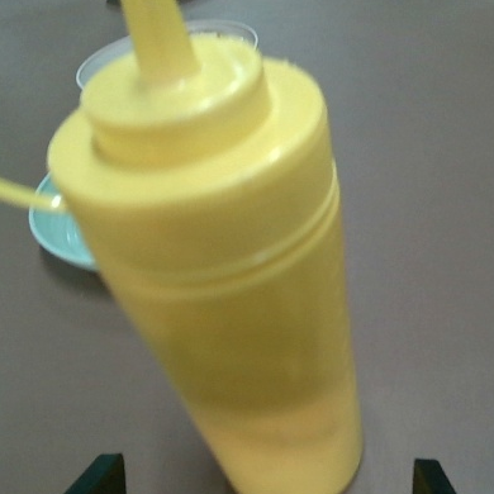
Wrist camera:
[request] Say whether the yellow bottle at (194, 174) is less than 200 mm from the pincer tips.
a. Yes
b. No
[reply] a
